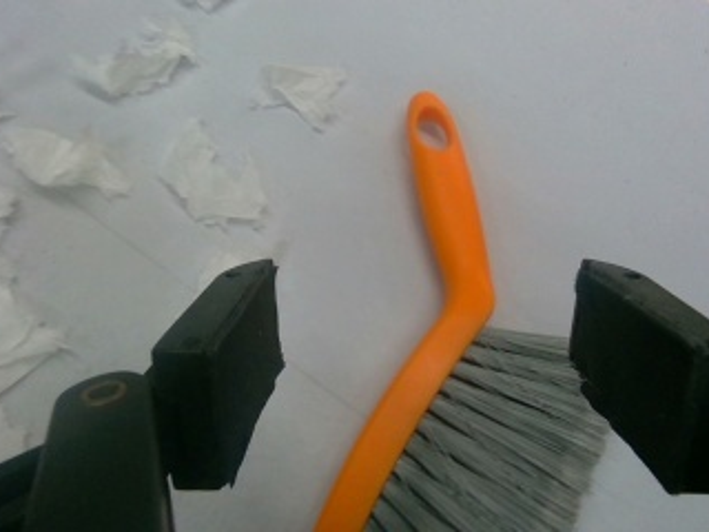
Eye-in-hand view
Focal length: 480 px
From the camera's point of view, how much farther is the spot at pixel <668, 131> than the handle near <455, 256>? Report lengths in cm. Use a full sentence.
Measured from the camera, the spot at pixel <668, 131> sits behind the handle near <455, 256> by 3.6 centimeters.
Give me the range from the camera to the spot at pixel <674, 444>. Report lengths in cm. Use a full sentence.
In this image, the depth of the spot at pixel <674, 444> is roughly 6.8 centimeters.
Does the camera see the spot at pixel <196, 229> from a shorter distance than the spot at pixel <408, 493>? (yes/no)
No.
